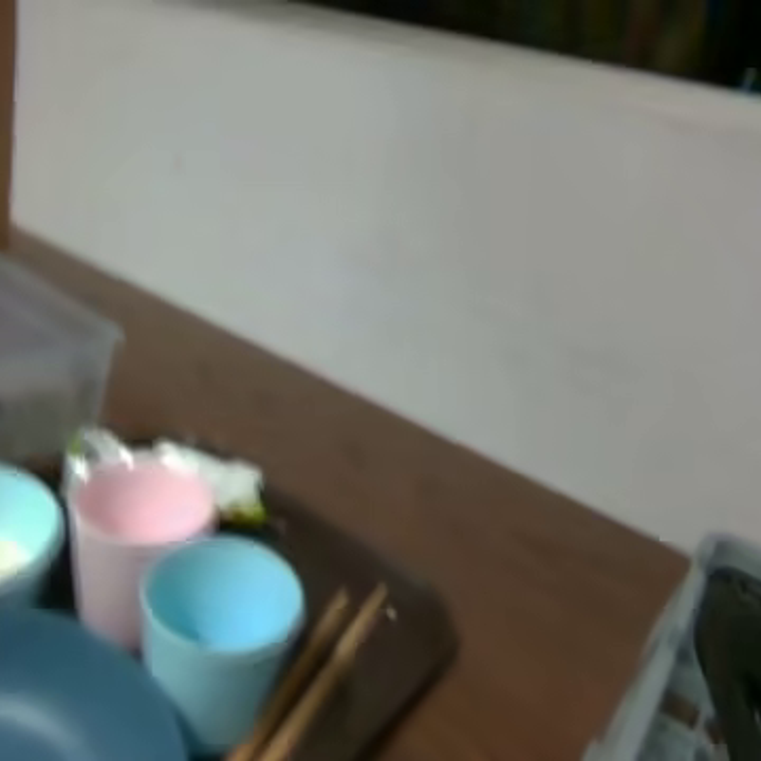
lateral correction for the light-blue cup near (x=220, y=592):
left
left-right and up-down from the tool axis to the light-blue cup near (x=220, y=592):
left: 6.9 centimeters, then down: 18.2 centimeters
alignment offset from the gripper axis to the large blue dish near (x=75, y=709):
left: 13.0 centimeters, then down: 20.5 centimeters
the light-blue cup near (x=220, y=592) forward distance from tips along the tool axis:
20.9 centimeters
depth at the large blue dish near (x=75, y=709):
32.1 centimeters
